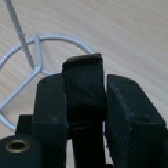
The vector from the strap at (84, 81) to the point at (66, 37) has a length of 11 inches.
Between the strap at (84, 81) and the point at (9, 108), the nearer to the camera turns out to be the strap at (84, 81).
The z-distance from the camera to the point at (121, 106) is 3 inches.
The estimated depth of the point at (126, 46) from the camera is 15 inches.
Straight-line distance, the point at (121, 106) to the point at (126, 46): 12 inches.
